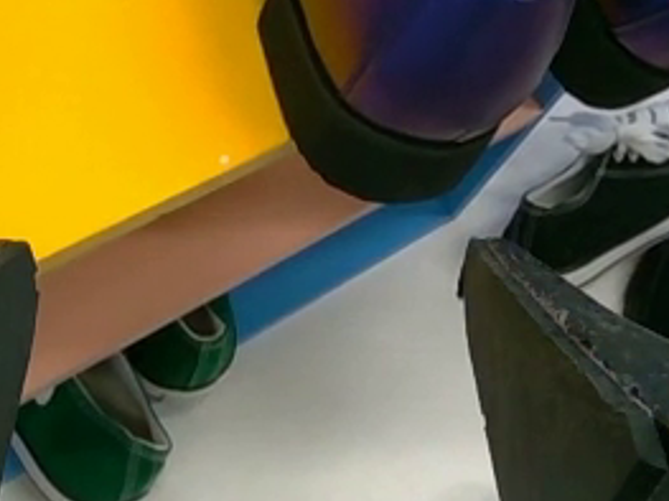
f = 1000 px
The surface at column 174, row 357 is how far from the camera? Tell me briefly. I'd estimate 52.7 centimetres.
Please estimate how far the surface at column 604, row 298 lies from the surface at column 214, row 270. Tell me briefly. That's roughly 35.1 centimetres.
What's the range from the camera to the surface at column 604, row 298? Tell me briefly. Its depth is about 71.8 centimetres.
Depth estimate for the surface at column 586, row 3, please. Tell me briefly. Roughly 39.6 centimetres.
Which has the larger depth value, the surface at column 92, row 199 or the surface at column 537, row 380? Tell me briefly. The surface at column 92, row 199 is more distant.
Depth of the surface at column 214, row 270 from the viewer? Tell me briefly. 46.9 centimetres or so.
